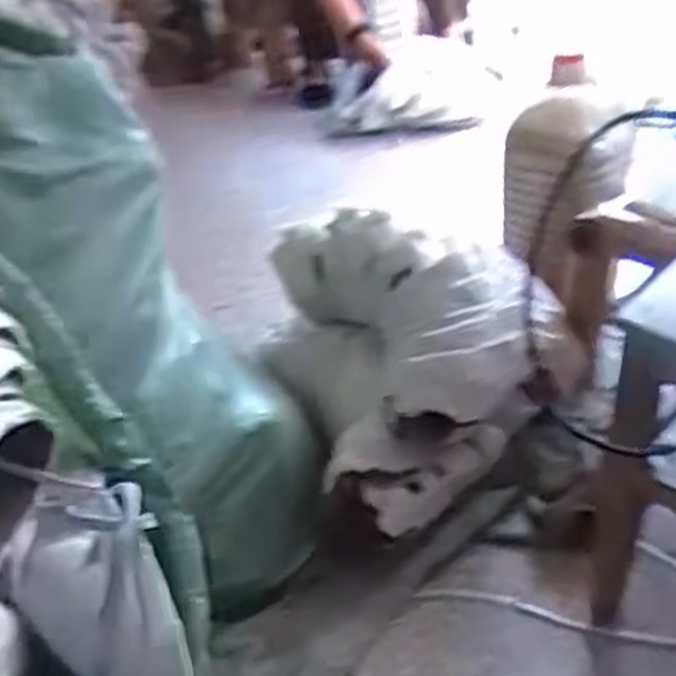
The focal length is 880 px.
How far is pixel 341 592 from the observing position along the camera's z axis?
104.0cm

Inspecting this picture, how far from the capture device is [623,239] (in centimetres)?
115.2

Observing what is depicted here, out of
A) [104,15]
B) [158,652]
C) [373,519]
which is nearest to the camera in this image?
[158,652]

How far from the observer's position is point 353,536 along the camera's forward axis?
105.9cm

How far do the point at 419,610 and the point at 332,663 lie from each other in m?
0.120

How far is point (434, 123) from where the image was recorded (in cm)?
226.6

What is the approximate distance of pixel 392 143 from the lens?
230.0 cm

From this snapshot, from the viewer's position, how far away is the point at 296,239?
3.871 ft

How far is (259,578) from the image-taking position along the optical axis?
1.018 metres

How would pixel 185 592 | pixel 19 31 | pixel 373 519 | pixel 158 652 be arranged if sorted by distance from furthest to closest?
pixel 373 519 → pixel 19 31 → pixel 185 592 → pixel 158 652

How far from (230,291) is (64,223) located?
0.800 m

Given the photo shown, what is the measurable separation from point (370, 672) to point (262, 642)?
0.132 meters

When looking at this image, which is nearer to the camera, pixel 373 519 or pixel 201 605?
pixel 201 605

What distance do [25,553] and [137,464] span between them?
0.096 meters

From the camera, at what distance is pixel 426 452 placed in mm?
1029

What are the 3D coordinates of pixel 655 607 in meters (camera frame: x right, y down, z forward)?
(0.370, 0.315, 0.998)

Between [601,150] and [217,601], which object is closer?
[217,601]

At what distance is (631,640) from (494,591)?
172mm

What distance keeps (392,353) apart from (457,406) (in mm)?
115

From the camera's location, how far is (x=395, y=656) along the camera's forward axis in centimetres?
96.2

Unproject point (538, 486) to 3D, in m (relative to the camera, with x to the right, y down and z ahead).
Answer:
(0.261, 0.193, 1.128)

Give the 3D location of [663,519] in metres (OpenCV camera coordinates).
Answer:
(0.377, 0.210, 0.992)
